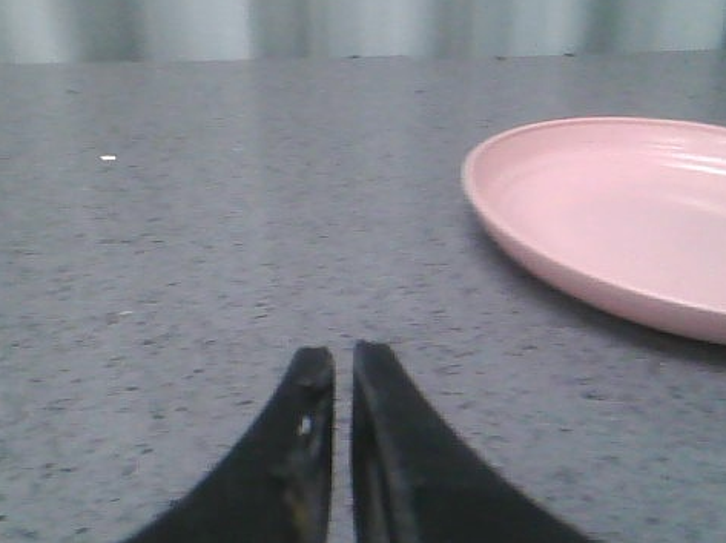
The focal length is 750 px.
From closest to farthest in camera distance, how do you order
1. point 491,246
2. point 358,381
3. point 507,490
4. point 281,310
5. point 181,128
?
point 507,490
point 358,381
point 281,310
point 491,246
point 181,128

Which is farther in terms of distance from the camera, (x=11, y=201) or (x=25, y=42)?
(x=25, y=42)

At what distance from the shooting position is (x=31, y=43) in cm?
59.9

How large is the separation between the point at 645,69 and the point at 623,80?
4.3 centimetres

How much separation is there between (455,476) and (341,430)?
0.032 metres

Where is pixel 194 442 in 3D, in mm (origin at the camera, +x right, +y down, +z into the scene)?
(-51, 52, 232)

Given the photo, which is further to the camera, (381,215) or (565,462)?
(381,215)

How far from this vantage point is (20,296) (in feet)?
0.983

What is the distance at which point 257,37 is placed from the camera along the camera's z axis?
24.58 inches

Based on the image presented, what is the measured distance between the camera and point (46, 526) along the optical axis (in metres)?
0.204

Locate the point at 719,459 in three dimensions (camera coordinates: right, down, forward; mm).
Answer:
(105, 55, 234)

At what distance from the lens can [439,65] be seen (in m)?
0.624

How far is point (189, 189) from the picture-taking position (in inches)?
15.55

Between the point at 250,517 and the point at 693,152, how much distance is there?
39.8 centimetres

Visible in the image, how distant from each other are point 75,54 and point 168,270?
372mm

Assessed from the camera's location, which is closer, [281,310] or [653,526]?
[653,526]

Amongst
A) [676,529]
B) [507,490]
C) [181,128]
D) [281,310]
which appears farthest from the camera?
[181,128]

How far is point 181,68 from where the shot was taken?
598 millimetres

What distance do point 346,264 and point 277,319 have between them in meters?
0.051

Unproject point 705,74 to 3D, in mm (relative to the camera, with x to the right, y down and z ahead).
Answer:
(275, -159, 612)

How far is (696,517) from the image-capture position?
21.4cm

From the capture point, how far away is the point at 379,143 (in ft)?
1.508

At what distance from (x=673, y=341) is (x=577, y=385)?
5.0 centimetres
